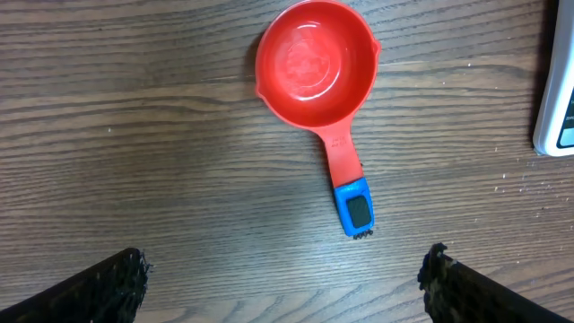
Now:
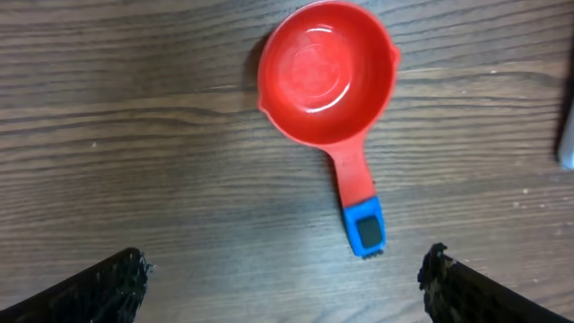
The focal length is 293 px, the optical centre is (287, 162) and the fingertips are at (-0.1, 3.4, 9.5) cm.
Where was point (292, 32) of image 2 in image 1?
[285, 28]
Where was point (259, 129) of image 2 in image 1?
[258, 116]
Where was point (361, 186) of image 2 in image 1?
[350, 166]
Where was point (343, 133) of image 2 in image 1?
[333, 117]
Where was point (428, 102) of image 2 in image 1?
[410, 92]
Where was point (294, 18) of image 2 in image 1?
[286, 15]
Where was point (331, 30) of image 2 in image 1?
[320, 27]
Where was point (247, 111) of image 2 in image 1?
[247, 100]
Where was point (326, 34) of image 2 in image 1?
[316, 30]
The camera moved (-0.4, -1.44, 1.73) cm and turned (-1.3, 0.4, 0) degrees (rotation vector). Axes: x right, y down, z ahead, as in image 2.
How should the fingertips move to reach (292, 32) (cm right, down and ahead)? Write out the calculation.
Match in image 1: (285, 28)
Lens distortion: small, but the parallax is too slight for a reliable depth
Depth ≈ 13.2 cm
Right of the camera = (x - centre x) · depth / focal length = (292 - 287) · 13.2 / 293 = 0.2 cm
Down from the camera = (y - centre y) · depth / focal length = (32 - 162) · 13.2 / 293 = -5.9 cm
From the fingertips = (right, down, depth) - fingertips = (0.2, -5.9, 13.2) - (-0.1, 3.4, 9.5) = (0.3, -9.3, 3.7) cm
If I closed now, would that point be between the fingertips? no
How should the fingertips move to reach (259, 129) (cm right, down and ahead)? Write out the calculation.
Match in image 1: (258, 116)
Lens distortion: small
Corrected for the turn = (258, 116) rotated by (1.3, -0.4, 0) degrees = (256, 109)
Parallax in y = 109 - 129 = -20 px
Pixels from centre = 109 - 162 = -53 px
Depth = (focal length · move down - pixels from centre · move ahead) / parallax = (293 · (-1.44) - (-53) · 1.73) / (-20) = (-421.92 - (-91.69)) / (-20) = -330.23 / (-20) = 16.5 cm
Right of the camera = (x - centre x) · depth / focal length = (259 - 287) · 16.5 / 293 = -1.6 cm
Down from the camera = (y - centre y) · depth / focal length = (129 - 162) · 16.5 / 293 = -1.9 cm
From the fingertips = (right, down, depth) - fingertips = (-1.6, -1.9, 16.5) - (-0.1, 3.4, 9.5) = (-1.5, -5.3, 7.0) cm
If I closed now, would that point be between the fingertips? no
